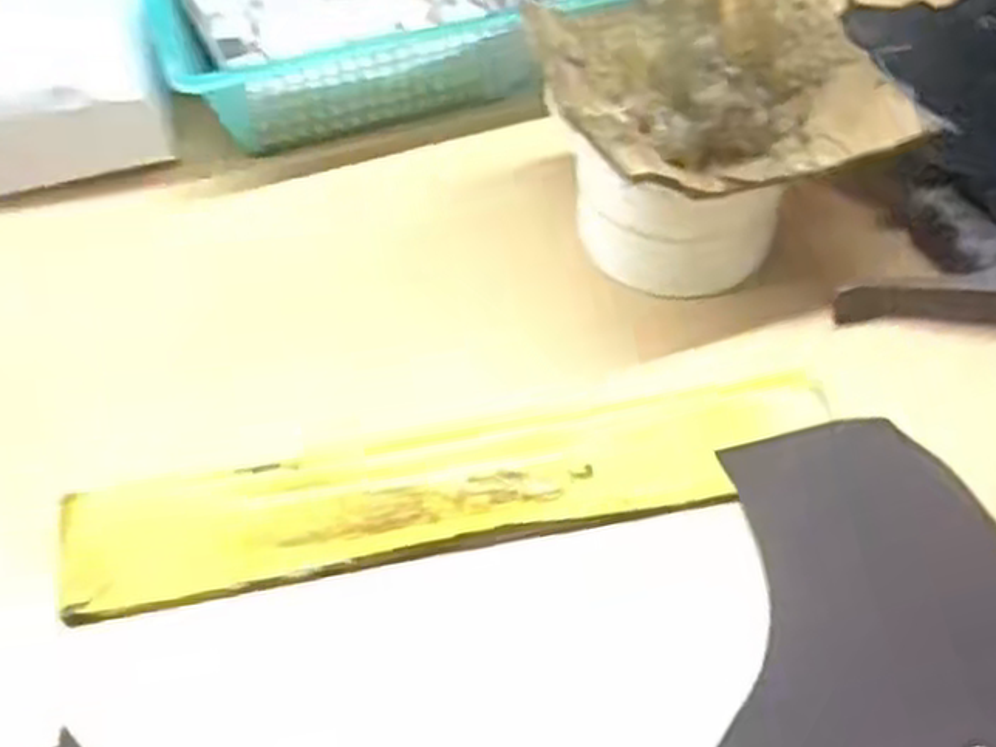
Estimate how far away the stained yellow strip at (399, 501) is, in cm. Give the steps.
Opposite edges: (58, 560), (827, 419)
Actual span ≈ 27.8 cm
Apparent span = √((827 - 58)² + (560 - 419)²) = 782 px
Focal length ≈ 1110 px
Depth = focal length × actual span / apparent span = 1110 × 27.8 / 782 = 39.5 cm
